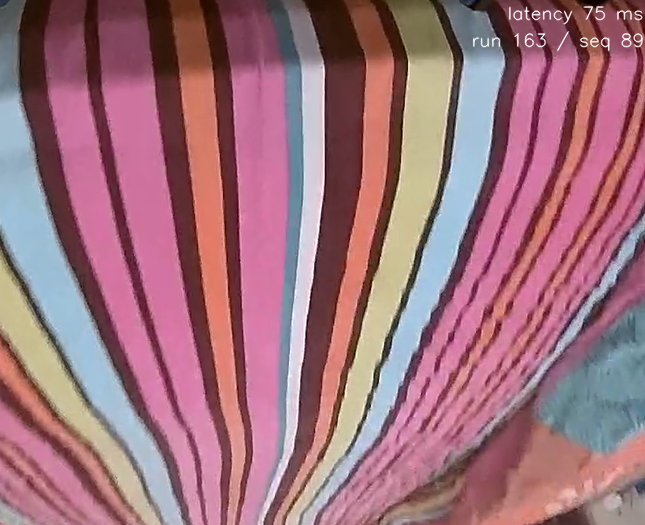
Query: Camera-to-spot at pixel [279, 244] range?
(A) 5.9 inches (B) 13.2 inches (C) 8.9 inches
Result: B
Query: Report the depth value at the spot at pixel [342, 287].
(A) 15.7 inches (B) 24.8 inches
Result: A
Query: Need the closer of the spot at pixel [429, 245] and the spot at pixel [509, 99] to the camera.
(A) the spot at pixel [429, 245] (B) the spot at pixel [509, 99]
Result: B
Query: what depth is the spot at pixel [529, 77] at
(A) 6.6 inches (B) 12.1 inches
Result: B
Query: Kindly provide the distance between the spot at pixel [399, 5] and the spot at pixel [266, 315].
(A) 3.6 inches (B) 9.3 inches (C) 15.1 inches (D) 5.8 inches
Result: B
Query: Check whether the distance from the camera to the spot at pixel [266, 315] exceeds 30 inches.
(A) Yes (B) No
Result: B
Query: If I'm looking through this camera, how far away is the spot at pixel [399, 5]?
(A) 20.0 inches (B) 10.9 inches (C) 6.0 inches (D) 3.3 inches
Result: B
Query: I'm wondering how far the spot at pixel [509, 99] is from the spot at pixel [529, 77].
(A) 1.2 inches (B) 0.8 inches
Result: B
